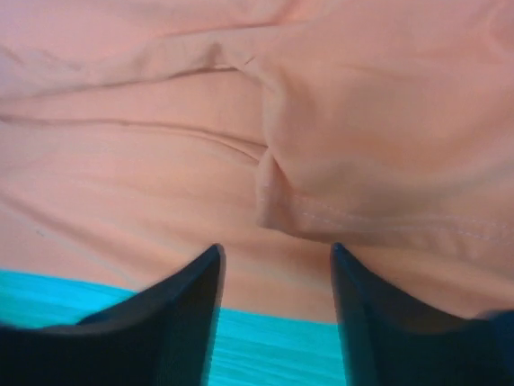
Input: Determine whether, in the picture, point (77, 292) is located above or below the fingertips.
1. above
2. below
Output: 2.
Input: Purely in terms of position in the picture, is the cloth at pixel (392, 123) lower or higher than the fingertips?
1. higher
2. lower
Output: 1.
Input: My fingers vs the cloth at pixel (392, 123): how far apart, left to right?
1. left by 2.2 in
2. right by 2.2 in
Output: 2.
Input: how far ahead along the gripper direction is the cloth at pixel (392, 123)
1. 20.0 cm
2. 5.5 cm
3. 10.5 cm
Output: 2.
